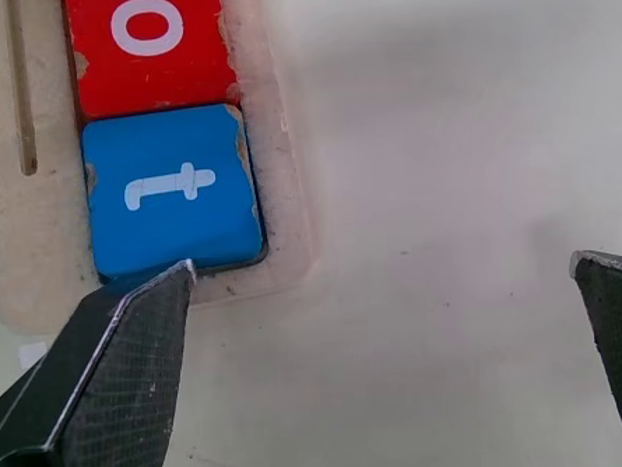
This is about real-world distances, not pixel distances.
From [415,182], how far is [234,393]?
0.184 ft

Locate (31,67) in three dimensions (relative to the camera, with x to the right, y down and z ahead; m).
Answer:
(-0.057, -0.034, 0.114)

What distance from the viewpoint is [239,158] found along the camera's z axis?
4.23 inches

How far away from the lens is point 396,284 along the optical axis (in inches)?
4.35

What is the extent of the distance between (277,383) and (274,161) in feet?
0.144

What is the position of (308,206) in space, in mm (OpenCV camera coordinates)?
(0, -6, 113)

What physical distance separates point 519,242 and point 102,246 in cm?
8.3

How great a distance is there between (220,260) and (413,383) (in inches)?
1.74

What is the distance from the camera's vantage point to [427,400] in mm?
106

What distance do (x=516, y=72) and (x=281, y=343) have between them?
0.263ft

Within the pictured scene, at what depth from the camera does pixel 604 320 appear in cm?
8.9

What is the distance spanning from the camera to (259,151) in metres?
0.114

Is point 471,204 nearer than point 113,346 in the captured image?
No

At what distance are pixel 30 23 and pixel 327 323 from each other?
8.7cm

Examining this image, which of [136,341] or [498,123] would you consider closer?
[136,341]

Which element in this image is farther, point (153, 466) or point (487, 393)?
point (487, 393)

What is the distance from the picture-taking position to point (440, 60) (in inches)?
4.85

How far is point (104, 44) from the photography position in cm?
11.0

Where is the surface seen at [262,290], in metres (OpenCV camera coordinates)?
(-0.009, 0.011, 0.108)

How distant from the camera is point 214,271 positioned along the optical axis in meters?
0.107

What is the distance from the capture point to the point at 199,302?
106 millimetres
